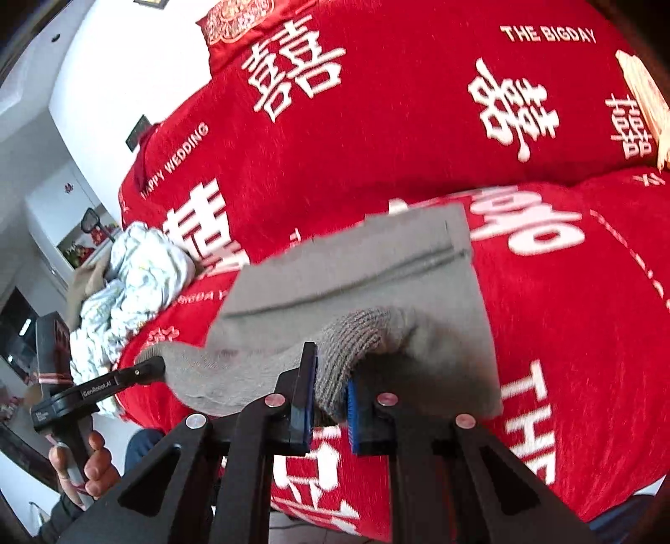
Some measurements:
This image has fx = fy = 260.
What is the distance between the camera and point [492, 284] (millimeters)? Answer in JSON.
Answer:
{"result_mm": 231}
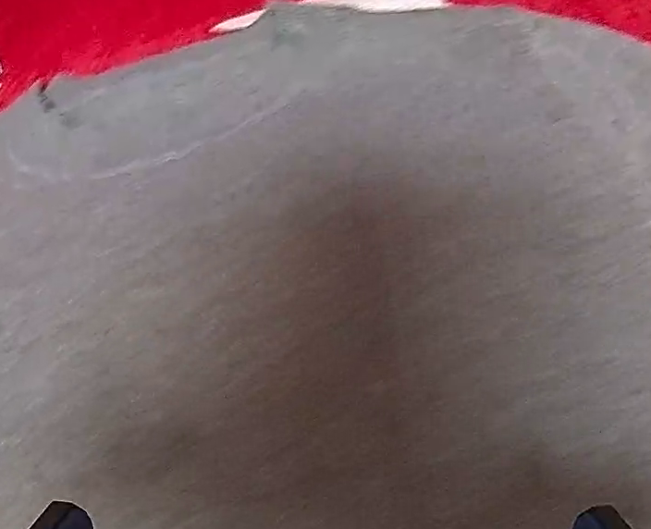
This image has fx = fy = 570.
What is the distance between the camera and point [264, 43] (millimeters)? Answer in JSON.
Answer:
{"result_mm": 244}
